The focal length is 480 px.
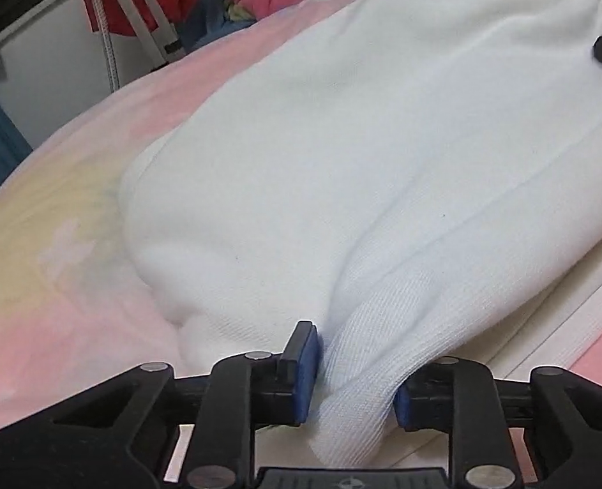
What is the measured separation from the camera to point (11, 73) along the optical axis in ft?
4.60

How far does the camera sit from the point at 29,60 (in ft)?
4.59

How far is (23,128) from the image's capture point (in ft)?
4.99

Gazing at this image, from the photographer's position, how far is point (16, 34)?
1.33 m

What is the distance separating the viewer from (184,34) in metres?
1.27

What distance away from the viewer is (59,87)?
1.48 meters

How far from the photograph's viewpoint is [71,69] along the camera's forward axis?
4.783ft

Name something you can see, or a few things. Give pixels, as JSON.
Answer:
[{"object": "pastel bed sheet", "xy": [55, 240]}, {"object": "white garment", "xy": [399, 138]}]
